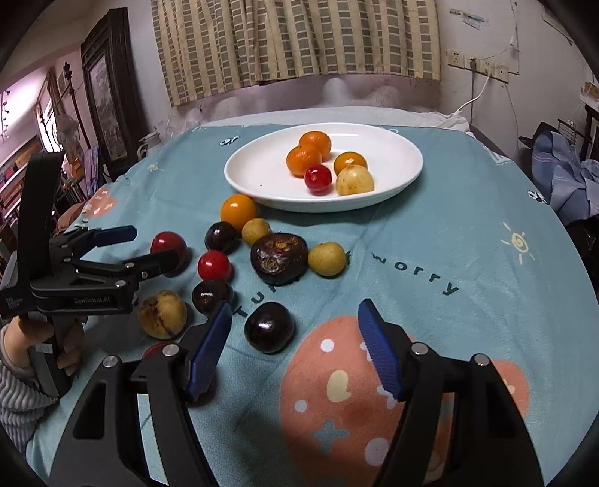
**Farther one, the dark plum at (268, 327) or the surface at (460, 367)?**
The farther one is the dark plum at (268, 327).

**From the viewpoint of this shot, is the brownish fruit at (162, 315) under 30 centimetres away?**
Yep.

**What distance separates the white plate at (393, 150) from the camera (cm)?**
Roughly 28.8 centimetres from the viewpoint.

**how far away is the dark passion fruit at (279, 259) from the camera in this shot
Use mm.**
Estimated at 167 millimetres.

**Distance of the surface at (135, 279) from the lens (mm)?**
Somewhere near 120 millimetres.

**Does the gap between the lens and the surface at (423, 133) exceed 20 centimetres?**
Yep.

